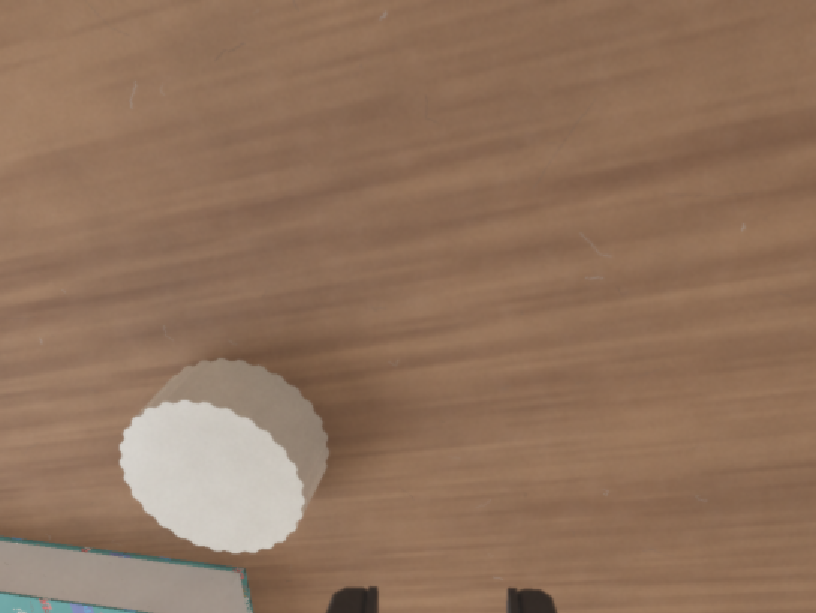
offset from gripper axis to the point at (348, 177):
2.4 cm to the left and 5.4 cm up
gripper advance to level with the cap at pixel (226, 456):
7.2 cm
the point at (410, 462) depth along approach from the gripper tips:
8.7 cm
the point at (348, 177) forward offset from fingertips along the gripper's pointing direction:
8.3 cm
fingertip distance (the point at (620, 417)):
9.0 cm
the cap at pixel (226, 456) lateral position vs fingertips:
6.0 cm to the left
